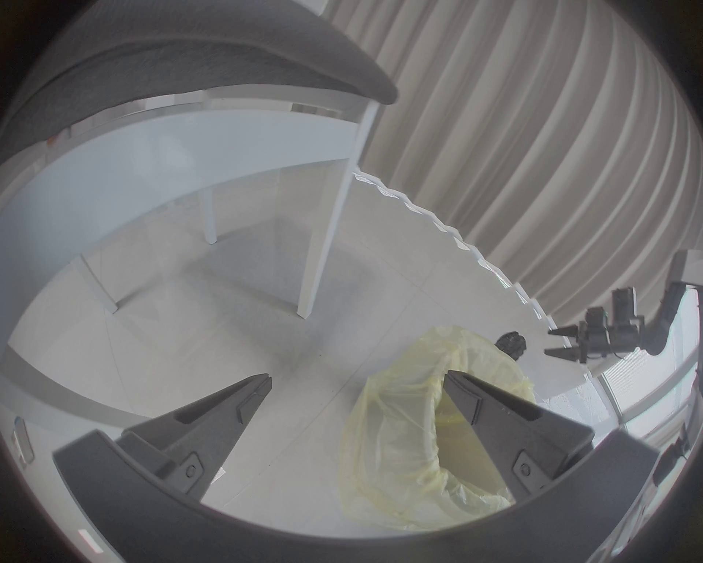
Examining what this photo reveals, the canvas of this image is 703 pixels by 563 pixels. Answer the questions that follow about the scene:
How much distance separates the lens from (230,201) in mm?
707

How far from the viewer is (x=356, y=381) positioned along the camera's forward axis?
0.41m

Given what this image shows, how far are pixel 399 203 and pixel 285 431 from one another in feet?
4.44

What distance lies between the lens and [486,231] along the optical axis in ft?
3.37

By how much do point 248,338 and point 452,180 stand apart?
52.21 inches

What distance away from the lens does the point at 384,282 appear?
66.0 centimetres

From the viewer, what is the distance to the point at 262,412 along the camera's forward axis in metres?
0.31

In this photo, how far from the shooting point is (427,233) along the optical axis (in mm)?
1060

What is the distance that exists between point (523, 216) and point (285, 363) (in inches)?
52.58

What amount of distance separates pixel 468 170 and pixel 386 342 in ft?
3.63

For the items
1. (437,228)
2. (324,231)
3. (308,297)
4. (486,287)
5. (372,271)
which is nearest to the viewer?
(324,231)

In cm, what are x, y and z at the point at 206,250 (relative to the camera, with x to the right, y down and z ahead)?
(-46.2, -10.2, 51.2)

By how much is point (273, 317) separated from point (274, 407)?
0.21m

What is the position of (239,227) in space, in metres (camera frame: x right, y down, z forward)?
(-0.411, -0.200, 0.620)

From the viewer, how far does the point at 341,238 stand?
0.75 m

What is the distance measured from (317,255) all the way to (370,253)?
0.44 m

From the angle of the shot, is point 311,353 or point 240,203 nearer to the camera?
point 311,353

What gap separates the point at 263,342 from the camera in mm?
404

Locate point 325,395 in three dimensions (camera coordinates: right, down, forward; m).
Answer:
(-0.057, 0.242, 0.370)

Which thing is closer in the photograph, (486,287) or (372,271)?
(372,271)

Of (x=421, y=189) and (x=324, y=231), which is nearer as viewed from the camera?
(x=324, y=231)

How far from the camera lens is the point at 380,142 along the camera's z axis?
113.9 cm

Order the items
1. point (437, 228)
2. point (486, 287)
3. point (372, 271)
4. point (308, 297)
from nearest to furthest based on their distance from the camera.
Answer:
1. point (308, 297)
2. point (372, 271)
3. point (486, 287)
4. point (437, 228)
